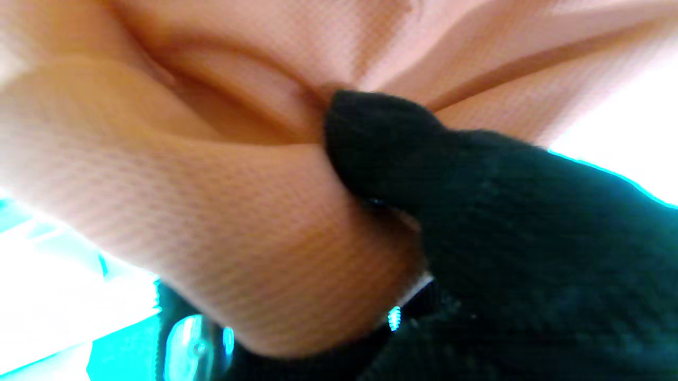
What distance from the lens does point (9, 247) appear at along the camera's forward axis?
333mm

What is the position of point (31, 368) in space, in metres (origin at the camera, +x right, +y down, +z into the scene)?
(-0.365, 0.209, 0.331)

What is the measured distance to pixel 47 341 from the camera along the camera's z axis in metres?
0.332

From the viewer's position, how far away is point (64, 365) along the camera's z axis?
335mm

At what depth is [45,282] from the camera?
33.3 centimetres

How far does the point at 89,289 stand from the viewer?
337 mm

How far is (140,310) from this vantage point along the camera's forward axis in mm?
356

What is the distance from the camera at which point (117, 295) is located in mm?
345

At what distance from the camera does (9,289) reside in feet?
1.055

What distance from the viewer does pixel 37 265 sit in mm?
336
